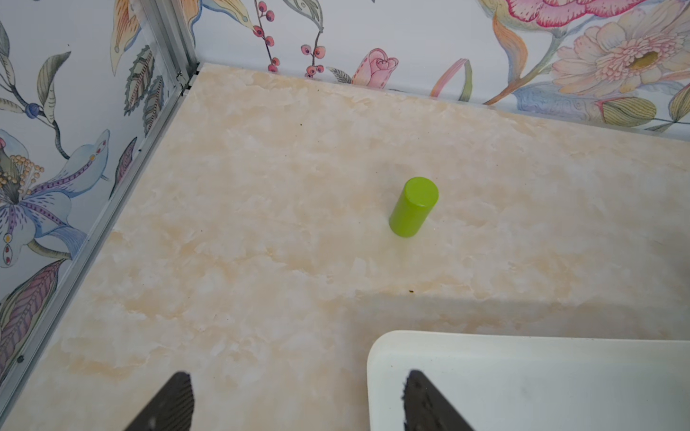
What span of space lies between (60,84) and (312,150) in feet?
0.847

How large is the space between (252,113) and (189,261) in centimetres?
19.1

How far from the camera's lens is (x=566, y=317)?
0.312 meters

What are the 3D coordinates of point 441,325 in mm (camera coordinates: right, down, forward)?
(80, 89, 293)

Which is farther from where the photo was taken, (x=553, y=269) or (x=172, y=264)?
(x=553, y=269)

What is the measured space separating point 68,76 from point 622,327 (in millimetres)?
553

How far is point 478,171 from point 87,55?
0.434m

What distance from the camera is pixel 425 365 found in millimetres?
273

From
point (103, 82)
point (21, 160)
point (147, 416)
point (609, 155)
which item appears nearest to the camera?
point (147, 416)

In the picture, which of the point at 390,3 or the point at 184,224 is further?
the point at 390,3

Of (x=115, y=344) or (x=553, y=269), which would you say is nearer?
(x=115, y=344)

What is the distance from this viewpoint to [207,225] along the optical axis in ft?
1.007

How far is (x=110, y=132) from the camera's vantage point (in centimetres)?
34.3

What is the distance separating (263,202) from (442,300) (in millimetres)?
193

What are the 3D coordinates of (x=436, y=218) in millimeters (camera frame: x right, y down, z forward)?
(91, 3, 344)

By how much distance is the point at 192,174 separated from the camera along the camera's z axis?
1.091ft

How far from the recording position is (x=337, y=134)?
383 mm

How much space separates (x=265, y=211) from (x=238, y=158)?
7.4 cm

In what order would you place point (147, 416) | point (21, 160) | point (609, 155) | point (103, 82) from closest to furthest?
point (147, 416) → point (21, 160) → point (103, 82) → point (609, 155)

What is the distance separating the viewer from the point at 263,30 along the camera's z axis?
40.4cm

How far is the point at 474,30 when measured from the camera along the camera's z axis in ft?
1.254

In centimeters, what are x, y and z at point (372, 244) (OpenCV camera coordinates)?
(2.5, 2.6, 32.0)

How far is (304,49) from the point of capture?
16.60 inches
